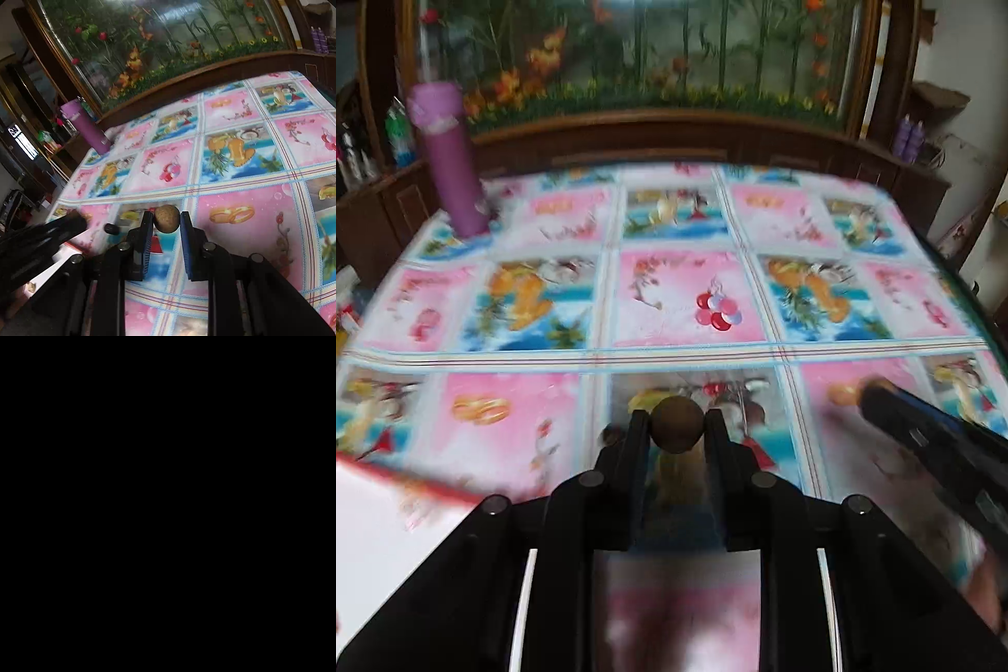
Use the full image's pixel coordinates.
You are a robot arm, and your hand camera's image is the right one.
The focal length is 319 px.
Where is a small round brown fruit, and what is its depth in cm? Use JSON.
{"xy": [678, 425], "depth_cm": 10.8}
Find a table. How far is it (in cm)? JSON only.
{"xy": [688, 310], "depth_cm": 27.0}
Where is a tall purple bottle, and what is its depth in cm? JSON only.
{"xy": [451, 161], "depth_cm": 26.3}
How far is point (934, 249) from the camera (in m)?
0.379
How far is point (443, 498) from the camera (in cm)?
15.2
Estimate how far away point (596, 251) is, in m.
0.318
